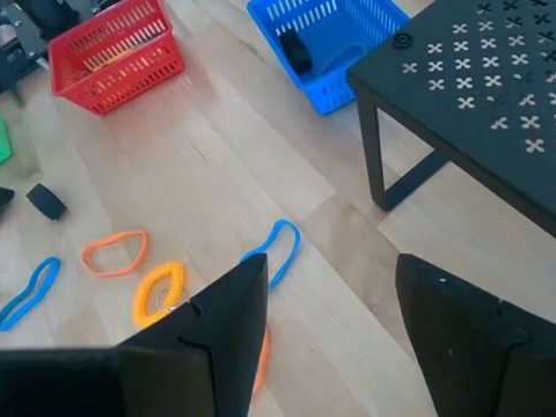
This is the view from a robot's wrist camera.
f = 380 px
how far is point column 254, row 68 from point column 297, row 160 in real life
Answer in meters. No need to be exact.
0.15

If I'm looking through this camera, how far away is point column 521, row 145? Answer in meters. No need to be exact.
0.14

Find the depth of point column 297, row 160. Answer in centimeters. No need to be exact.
36

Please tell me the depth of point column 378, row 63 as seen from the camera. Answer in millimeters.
176

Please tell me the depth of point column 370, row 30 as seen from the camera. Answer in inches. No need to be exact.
15

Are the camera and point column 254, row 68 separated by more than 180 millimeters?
Yep

